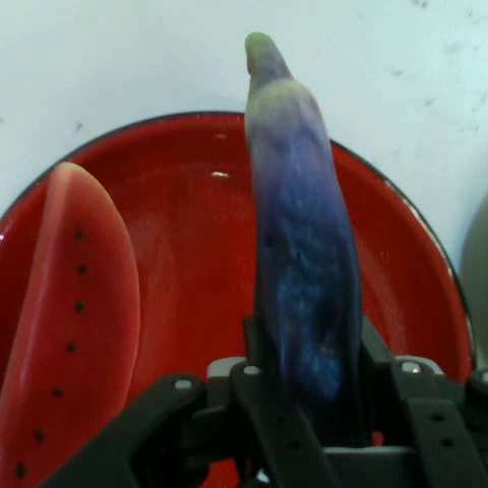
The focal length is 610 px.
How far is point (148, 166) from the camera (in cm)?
33.1
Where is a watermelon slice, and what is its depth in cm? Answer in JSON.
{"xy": [64, 334], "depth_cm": 26.0}
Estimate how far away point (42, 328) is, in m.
0.248
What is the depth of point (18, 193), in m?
0.349
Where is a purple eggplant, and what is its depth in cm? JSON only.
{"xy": [303, 264], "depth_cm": 15.2}
